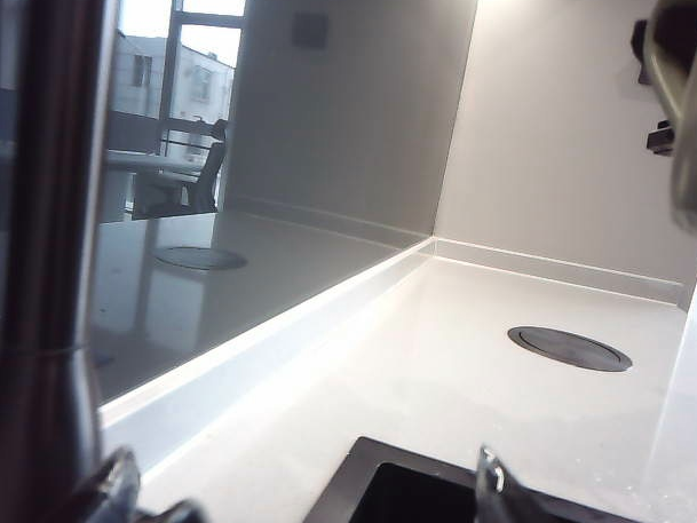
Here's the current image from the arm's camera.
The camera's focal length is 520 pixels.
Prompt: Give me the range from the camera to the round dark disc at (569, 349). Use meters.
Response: approx. 0.733 meters

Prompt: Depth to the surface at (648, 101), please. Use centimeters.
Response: approx. 114.5 centimeters

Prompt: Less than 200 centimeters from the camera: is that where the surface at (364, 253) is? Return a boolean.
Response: true

